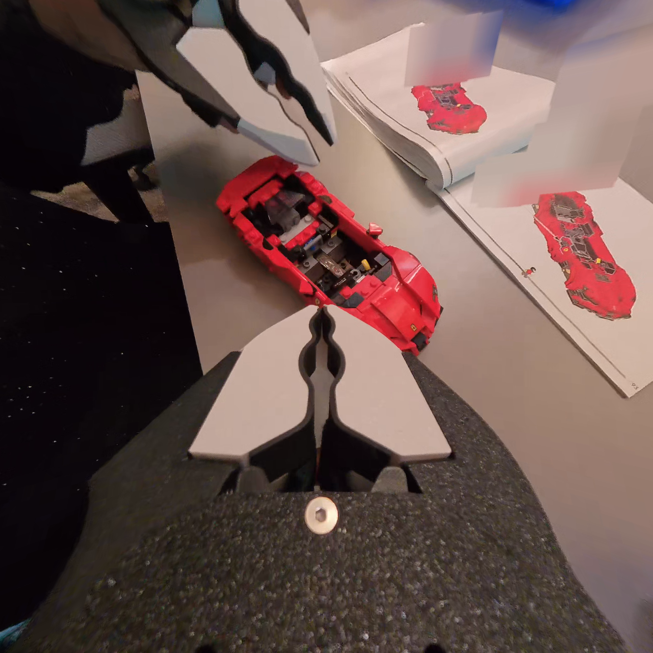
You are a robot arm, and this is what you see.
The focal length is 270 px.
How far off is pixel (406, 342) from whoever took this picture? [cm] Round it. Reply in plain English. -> The distance from the camera to pixel (406, 342) is 16 cm.
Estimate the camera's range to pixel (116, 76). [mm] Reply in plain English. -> Along the camera's viewing axis, pixel (116, 76) is 220 mm out.
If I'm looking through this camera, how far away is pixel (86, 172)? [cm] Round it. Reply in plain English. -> Seen from the camera, pixel (86, 172) lies at a depth of 30 cm.
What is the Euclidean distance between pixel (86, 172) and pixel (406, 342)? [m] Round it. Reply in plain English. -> The direct distance between pixel (86, 172) and pixel (406, 342) works out to 0.38 m.
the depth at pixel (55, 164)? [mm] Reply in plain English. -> From the lens, pixel (55, 164) is about 259 mm away.
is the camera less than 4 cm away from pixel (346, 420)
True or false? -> false
